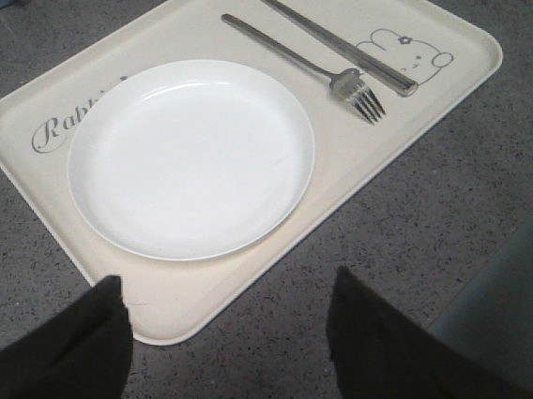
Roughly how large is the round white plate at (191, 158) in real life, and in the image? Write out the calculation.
True span ≈ 18.2 cm
Opposite edges: (68, 160), (313, 160)
Span in the image = 313 − 68 = 245 px
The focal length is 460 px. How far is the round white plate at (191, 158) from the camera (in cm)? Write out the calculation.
Distance = focal length × true span ÷ span in the image = 460 × 18.2 ÷ 245 = 34.2 cm
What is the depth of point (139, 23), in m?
0.438
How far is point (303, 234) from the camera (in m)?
0.313
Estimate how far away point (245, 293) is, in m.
0.301
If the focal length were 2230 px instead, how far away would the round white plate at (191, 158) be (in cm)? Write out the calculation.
Distance = focal length × true span ÷ span in the image = 2230 × 18.2 ÷ 245 = 165.7 cm
